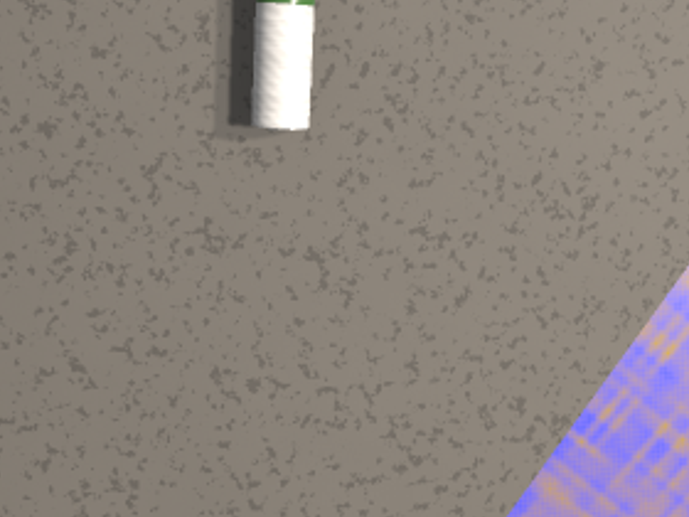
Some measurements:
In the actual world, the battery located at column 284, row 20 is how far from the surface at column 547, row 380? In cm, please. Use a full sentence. The Euclidean distance from the battery located at column 284, row 20 to the surface at column 547, row 380 measures 12.0 centimeters.
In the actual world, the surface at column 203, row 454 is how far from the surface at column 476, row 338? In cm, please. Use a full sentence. The Euclidean distance from the surface at column 203, row 454 to the surface at column 476, row 338 measures 8.0 centimeters.
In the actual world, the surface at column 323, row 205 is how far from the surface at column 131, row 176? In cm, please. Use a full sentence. The Euclidean distance from the surface at column 323, row 205 to the surface at column 131, row 176 measures 4.9 centimeters.
